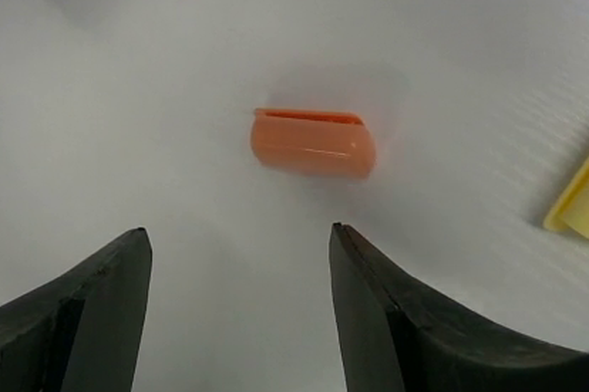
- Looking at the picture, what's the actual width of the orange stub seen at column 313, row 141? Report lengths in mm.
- 22 mm
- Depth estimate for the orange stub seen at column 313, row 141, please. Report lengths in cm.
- 18.6 cm
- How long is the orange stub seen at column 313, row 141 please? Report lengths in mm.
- 43 mm
